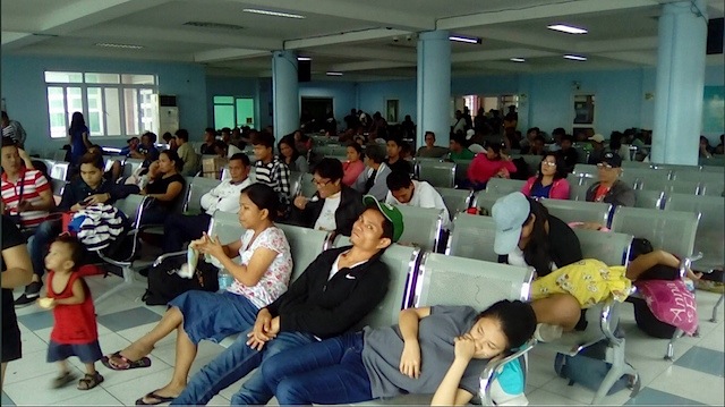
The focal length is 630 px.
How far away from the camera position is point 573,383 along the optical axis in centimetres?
313

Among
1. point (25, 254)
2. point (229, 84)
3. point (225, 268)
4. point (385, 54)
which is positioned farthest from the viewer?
point (229, 84)

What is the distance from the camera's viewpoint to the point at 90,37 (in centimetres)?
1108

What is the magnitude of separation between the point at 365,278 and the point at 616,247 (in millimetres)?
1291

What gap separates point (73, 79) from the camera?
14781 millimetres

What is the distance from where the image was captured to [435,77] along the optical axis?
9.68 metres

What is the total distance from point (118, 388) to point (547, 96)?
16.8 m

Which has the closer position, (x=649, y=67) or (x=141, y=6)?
(x=141, y=6)

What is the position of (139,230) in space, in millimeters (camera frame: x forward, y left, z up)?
(4719, 1675, -205)

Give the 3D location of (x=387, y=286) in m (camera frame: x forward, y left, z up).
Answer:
(2.66, -0.11, -0.35)

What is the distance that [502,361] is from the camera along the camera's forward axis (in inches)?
82.2

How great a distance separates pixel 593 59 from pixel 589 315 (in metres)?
13.8

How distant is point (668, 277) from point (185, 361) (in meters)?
2.56

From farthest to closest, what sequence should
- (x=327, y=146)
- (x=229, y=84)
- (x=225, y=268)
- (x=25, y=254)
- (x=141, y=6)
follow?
1. (x=229, y=84)
2. (x=327, y=146)
3. (x=141, y=6)
4. (x=225, y=268)
5. (x=25, y=254)

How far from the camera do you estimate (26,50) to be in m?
13.3

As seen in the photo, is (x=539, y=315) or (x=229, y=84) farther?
(x=229, y=84)

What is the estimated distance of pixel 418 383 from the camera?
226cm

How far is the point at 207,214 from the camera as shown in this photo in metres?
5.02

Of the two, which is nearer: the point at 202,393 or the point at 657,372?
the point at 202,393

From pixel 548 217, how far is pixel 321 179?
162cm

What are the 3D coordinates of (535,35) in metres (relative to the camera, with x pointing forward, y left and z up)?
(11.22, -3.09, 3.00)

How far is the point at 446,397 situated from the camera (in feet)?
6.81

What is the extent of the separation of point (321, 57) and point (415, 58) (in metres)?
2.24
